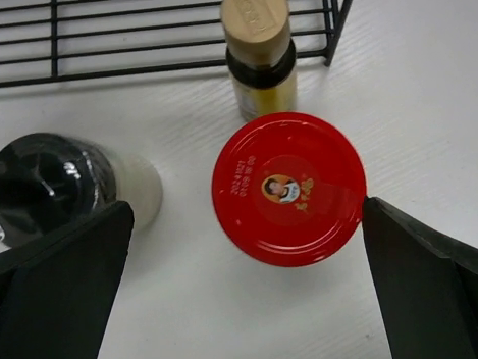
Prompt: For alignment with the rack near x=30, y=26, what lateral step should the arm take?
Response: 184 mm to the left.

Prompt: Determine the axial distance between the fingertips and the rack near x=30, y=26.
Response: 215 mm.

